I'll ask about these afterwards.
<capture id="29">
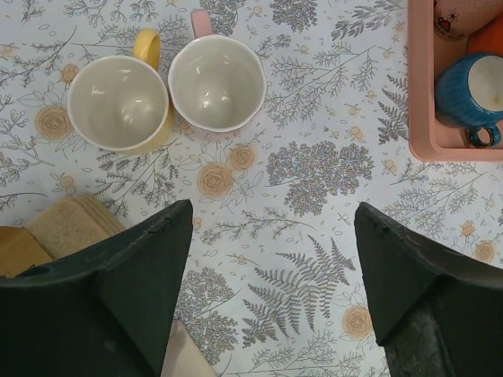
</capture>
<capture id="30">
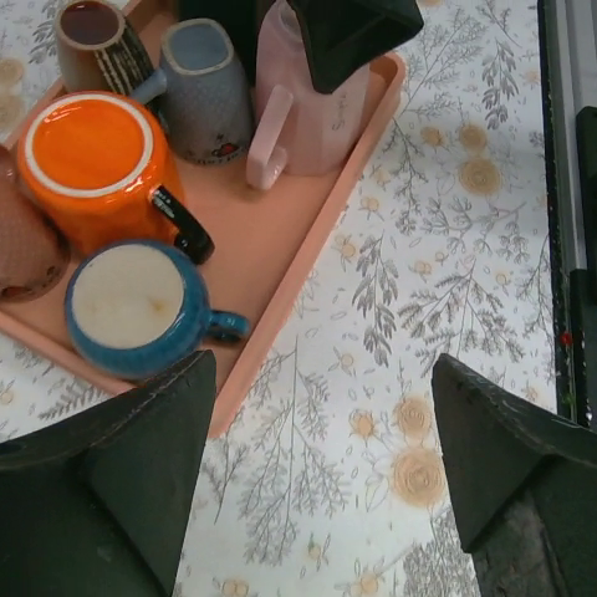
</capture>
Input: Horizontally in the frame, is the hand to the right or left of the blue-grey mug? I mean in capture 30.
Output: right
